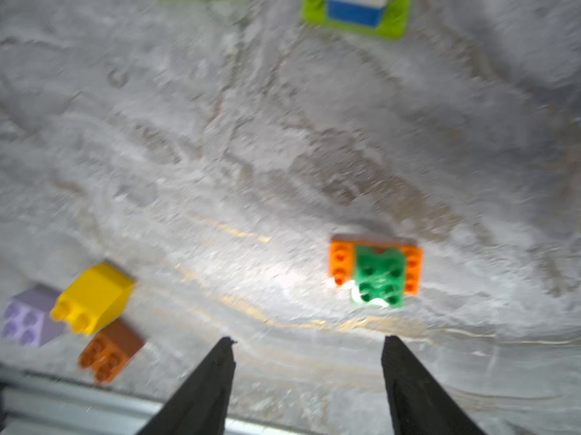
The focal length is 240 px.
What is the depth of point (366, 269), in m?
0.15
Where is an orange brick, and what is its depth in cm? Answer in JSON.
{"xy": [117, 343], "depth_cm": 19.3}
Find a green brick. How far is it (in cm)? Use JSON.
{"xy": [381, 263], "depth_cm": 15.0}
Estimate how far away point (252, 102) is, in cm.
17.1
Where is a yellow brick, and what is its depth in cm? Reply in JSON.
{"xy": [93, 301], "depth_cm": 18.0}
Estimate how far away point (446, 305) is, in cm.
18.1
